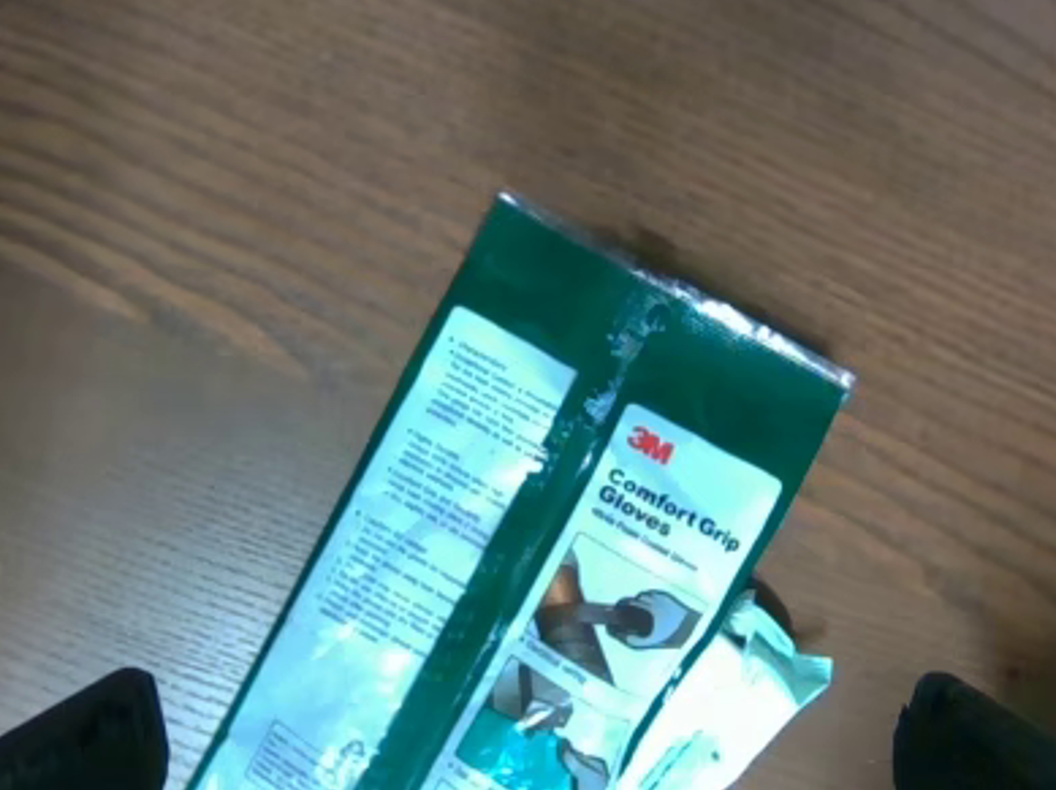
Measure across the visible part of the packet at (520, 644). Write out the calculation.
Physical span ~ 12.9 cm
Edges: (321, 540), (652, 714)
Span in pixels = sqrt((652 - 321)**2 + (714 - 540)**2) = 374 px
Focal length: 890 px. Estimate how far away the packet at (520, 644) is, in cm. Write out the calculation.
Distance from the camera = focal length * physical span / span in pixels = 890 * 12.9 / 374 = 30.7 cm
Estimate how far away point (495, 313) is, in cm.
30.8
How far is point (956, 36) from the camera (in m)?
0.326
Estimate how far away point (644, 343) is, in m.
0.302
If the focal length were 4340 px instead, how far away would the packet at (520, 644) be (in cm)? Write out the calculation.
Distance from the camera = focal length * physical span / span in pixels = 4340 * 12.9 / 374 = 149.7 cm
